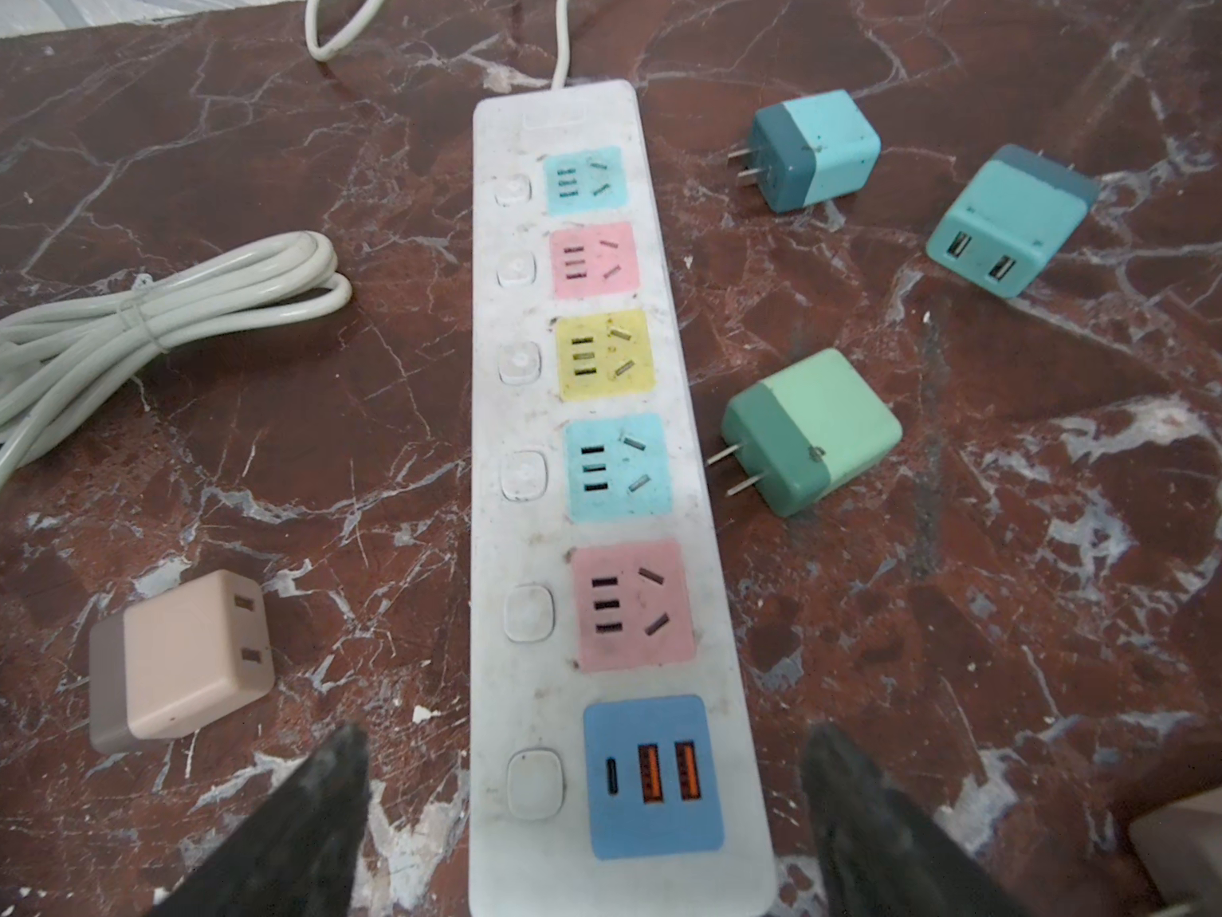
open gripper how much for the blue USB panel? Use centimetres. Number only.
3.4
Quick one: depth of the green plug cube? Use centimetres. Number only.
18.3
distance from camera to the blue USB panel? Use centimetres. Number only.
14.7
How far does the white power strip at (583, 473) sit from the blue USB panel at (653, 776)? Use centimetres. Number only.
8.5
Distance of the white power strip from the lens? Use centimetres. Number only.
18.1
